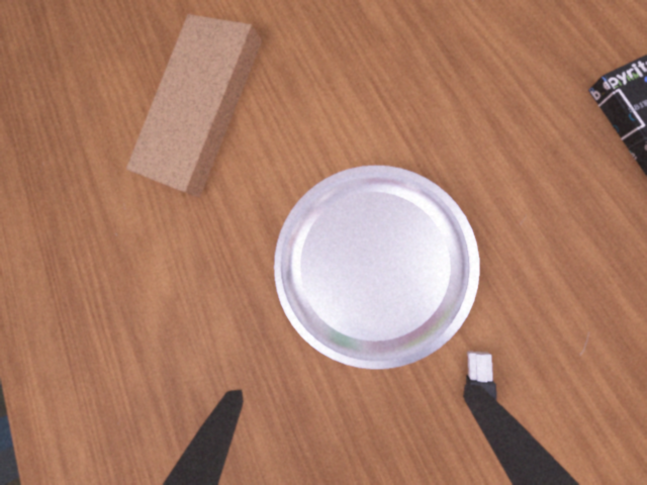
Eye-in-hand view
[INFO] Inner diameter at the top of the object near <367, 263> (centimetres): 12.4
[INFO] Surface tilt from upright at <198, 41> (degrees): 90
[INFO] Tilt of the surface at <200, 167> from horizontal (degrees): 89
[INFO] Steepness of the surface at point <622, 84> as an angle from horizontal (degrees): 0
